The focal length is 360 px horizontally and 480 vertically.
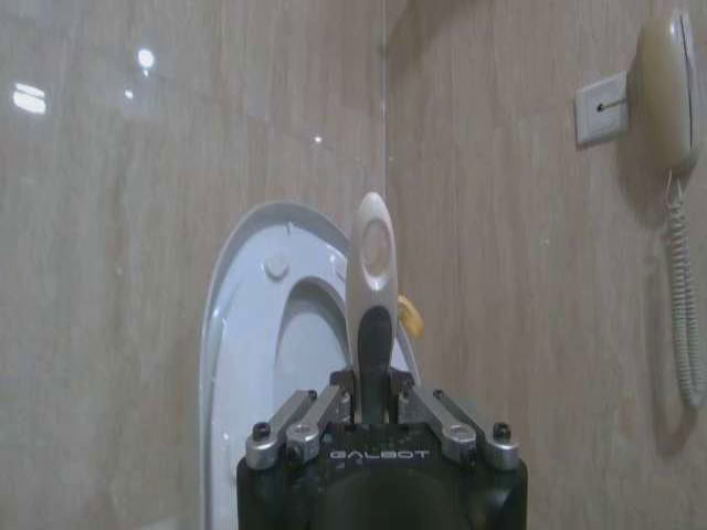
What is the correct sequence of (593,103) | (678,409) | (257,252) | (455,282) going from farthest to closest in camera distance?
(455,282), (593,103), (678,409), (257,252)

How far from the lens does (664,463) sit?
61.1 centimetres

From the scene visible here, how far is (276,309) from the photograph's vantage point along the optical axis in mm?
497

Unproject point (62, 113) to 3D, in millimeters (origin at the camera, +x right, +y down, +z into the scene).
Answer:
(-476, -192, 578)

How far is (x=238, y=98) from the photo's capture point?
796 millimetres

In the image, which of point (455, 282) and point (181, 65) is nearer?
point (181, 65)

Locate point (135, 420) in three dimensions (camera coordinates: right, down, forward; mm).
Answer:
(-385, 196, 622)

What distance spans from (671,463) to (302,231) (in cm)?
69.4

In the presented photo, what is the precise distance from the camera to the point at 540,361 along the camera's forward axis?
767 mm

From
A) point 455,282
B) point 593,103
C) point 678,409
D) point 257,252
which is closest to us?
point 257,252

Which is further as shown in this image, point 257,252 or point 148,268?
point 148,268

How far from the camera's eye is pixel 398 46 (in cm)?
110.0

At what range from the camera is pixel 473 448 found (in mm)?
124

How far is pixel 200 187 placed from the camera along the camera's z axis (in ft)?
2.386

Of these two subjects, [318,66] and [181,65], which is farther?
[318,66]

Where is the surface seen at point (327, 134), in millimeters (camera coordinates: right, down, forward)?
(-78, -278, 971)

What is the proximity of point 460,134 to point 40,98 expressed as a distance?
864 millimetres

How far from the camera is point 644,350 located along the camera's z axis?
25.17 inches

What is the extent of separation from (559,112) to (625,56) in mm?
126

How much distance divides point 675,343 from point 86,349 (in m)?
0.979

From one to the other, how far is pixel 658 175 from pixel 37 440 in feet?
3.522

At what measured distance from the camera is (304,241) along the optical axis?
581mm

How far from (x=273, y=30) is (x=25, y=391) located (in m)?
0.726
